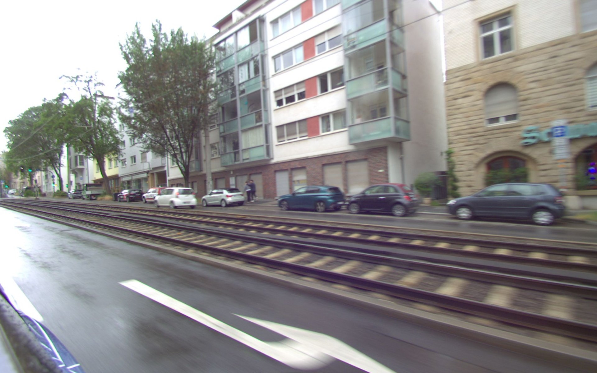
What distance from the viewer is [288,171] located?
24.7 metres

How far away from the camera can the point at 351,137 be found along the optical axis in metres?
20.1

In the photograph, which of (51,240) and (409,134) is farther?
(409,134)

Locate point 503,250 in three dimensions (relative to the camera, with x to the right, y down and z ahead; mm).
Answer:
(4837, 1467, 7156)

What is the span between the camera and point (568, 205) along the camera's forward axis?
11.7 metres

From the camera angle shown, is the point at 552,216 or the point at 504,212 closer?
the point at 552,216

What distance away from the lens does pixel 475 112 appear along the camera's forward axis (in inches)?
621

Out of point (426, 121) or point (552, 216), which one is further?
point (426, 121)

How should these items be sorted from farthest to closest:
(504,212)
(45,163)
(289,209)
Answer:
(45,163), (289,209), (504,212)

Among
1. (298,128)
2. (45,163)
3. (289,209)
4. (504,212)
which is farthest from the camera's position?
(45,163)

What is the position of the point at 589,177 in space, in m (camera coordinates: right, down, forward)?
(12.56, -0.35, 13.17)

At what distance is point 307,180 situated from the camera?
76.8 ft

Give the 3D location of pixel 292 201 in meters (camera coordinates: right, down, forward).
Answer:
(-0.06, 0.93, 18.01)

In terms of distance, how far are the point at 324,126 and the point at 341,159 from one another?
314cm

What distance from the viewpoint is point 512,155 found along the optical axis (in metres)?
15.2

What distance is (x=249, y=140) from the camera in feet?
88.6

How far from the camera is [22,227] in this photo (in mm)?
14072

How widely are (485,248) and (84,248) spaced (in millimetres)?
10312

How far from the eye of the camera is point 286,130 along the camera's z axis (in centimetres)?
2491

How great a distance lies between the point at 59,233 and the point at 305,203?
11119 mm

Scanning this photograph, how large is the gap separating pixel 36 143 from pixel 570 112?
80.0 metres

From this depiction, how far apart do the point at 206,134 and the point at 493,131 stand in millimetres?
21443

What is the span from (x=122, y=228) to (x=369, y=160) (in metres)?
14.3
